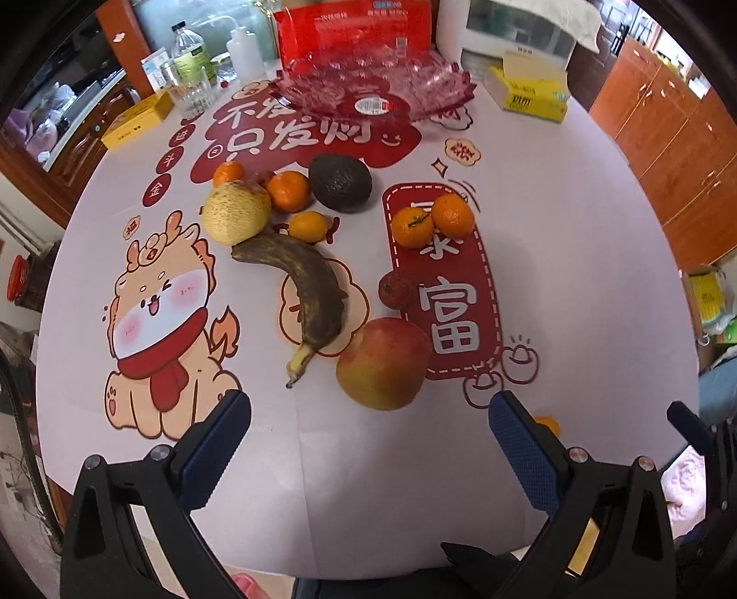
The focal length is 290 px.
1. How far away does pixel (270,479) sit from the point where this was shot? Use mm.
~197 mm
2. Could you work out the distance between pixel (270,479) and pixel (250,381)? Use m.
~0.090 m
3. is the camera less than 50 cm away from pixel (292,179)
Yes
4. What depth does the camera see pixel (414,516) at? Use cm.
~18.6 cm
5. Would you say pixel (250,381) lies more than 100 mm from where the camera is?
Yes
